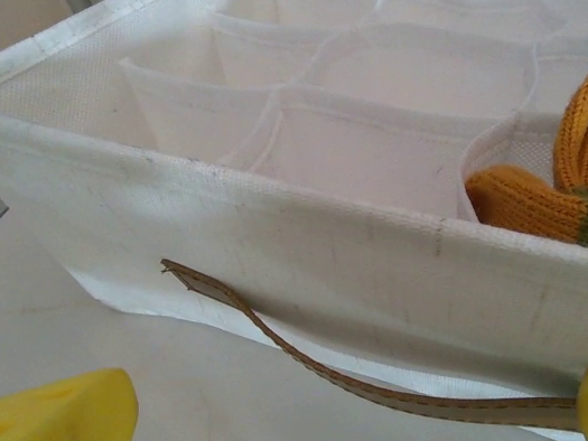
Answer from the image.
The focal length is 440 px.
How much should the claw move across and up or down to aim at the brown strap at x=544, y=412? 1.7 inches right / 0.4 inches down
